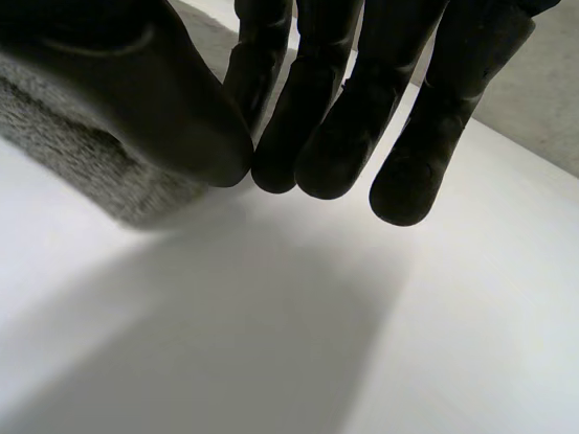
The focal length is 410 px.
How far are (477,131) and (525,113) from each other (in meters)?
0.085

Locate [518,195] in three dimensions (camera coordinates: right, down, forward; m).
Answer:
(0.243, -0.023, 0.447)

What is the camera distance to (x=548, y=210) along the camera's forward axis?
44.7 cm

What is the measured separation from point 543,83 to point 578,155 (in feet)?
0.351

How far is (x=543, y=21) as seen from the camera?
535 millimetres

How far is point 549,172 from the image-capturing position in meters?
0.537

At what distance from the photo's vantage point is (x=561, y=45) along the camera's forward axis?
0.534m

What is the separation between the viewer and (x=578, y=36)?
1.721ft

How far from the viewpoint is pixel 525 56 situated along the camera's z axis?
0.556 m

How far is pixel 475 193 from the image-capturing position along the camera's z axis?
1.348 ft

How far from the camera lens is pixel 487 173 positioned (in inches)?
18.07

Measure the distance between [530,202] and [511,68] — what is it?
0.734 ft

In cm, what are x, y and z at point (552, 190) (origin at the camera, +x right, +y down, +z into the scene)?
(30.7, -3.0, 49.3)

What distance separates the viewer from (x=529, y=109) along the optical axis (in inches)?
22.55

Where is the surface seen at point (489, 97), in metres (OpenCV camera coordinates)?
(0.279, -0.167, 0.589)
